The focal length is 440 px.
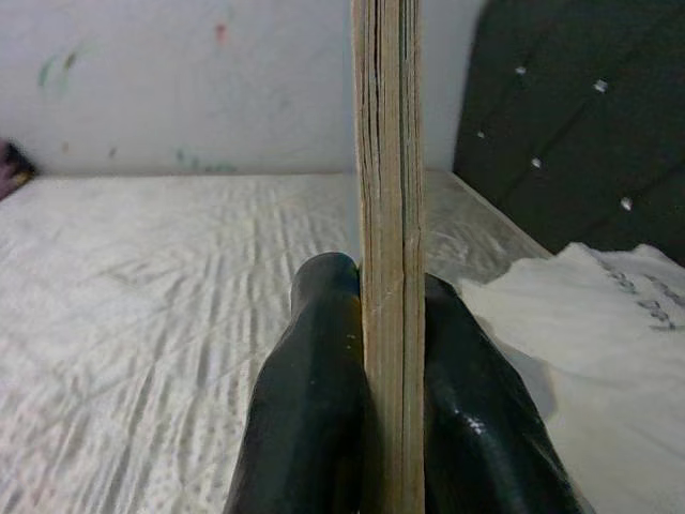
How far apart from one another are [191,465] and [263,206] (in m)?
0.74

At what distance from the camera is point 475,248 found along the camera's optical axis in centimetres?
97.8

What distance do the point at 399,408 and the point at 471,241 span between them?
98.9 cm

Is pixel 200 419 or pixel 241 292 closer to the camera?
pixel 200 419

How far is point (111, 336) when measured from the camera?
2.230 feet

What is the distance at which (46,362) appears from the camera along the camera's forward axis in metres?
0.63

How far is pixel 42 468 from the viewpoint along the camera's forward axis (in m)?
0.49

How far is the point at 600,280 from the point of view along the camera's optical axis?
23.16 inches

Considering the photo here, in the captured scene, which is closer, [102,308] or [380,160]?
[380,160]

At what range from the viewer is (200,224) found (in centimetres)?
102.6

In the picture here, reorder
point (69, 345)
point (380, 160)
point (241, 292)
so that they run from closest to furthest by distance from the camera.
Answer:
point (380, 160) < point (69, 345) < point (241, 292)

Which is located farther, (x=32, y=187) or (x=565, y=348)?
(x=32, y=187)

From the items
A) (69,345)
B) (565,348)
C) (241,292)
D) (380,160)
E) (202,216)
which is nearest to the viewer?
(380,160)

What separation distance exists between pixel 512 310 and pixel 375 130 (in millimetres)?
614

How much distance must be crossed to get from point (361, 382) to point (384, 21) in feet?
0.18

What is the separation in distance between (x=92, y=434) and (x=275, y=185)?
0.85m

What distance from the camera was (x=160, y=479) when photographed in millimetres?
482

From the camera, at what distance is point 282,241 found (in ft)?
3.18

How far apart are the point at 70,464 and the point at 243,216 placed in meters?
0.67

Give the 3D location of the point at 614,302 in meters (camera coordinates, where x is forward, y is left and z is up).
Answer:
(0.537, -0.338, -0.060)

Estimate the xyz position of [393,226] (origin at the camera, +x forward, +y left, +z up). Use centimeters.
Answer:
(6.6, -0.8, 0.4)

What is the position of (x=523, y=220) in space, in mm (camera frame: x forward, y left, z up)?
(1053, -439, 84)

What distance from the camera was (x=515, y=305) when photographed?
626 mm
